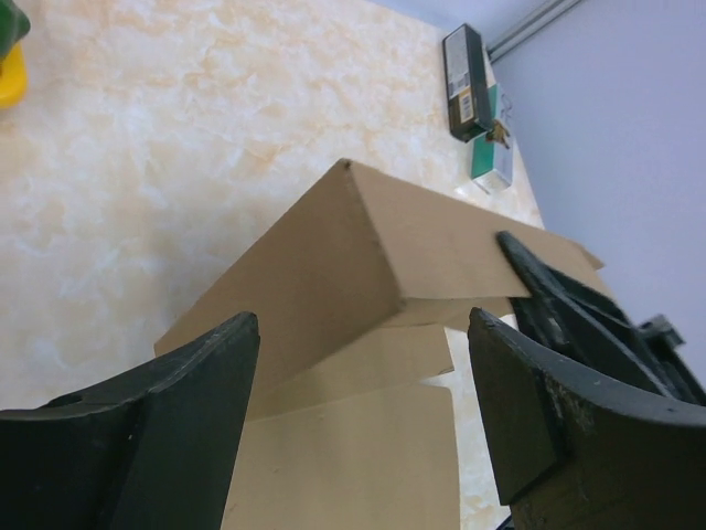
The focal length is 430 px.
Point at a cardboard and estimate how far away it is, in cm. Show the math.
Location: (373, 251)
Endpoints: (332, 166), (383, 325)
Apparent span = sqrt((383 - 332)**2 + (325 - 166)**2) = 167 px
Real span ~ 6.7 cm
Depth = focal length * real span / apparent span = 430 * 6.7 / 167 = 17.3 cm
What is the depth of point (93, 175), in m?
0.32
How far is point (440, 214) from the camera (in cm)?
20.2
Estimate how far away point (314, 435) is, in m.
0.36
